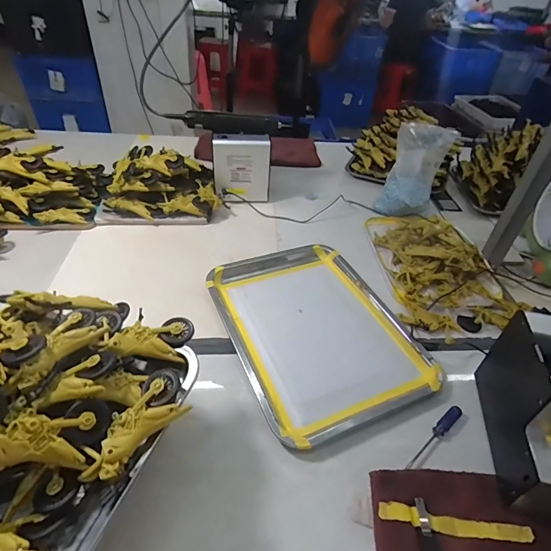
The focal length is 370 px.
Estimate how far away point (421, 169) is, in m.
0.765
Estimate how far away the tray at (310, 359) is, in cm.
60.0
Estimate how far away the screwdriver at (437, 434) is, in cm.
46.9
